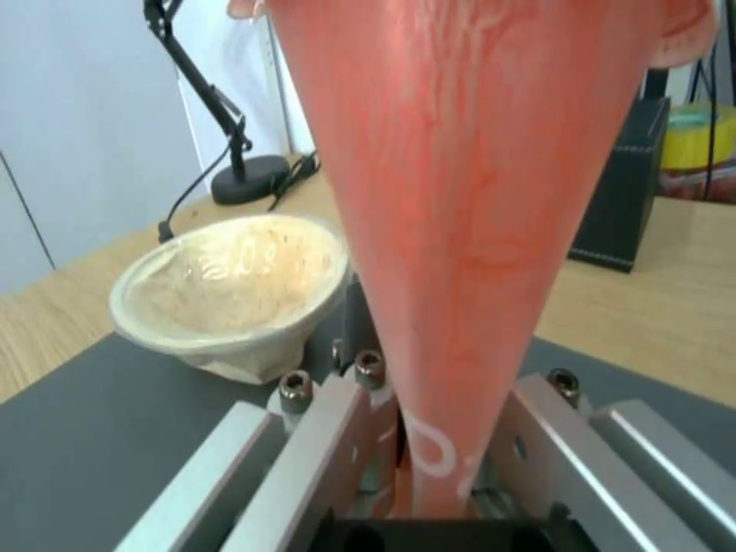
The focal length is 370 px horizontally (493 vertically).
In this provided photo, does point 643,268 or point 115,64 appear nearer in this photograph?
point 643,268

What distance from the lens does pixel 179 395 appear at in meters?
0.298

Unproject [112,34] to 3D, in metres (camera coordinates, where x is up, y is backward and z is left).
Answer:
(0.433, -0.873, 0.609)

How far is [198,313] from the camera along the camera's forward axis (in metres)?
0.325

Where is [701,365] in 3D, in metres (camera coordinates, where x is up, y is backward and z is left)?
(-0.042, -0.235, -0.212)

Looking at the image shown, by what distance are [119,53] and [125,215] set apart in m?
0.293

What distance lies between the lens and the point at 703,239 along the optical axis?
0.333 metres

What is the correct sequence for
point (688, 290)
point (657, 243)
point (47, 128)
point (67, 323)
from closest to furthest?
point (688, 290), point (657, 243), point (67, 323), point (47, 128)

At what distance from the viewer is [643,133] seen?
0.300 meters

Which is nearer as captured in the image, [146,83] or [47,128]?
[47,128]

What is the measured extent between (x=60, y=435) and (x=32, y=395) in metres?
0.073

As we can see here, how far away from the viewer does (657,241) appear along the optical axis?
0.345 m

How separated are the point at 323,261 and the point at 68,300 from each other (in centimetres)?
38.3

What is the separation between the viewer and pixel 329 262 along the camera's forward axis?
279 millimetres

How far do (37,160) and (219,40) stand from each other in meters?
0.440

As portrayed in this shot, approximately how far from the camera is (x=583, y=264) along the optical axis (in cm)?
33.7

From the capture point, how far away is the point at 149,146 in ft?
3.173

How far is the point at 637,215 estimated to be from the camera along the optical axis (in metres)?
0.310

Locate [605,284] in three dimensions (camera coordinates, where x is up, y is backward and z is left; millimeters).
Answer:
(-4, -310, -198)

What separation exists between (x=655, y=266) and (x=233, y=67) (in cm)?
81.1

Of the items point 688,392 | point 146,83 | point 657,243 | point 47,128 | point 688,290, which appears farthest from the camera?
point 146,83

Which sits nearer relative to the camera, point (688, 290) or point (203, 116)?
point (688, 290)

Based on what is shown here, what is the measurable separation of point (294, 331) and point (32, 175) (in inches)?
35.51
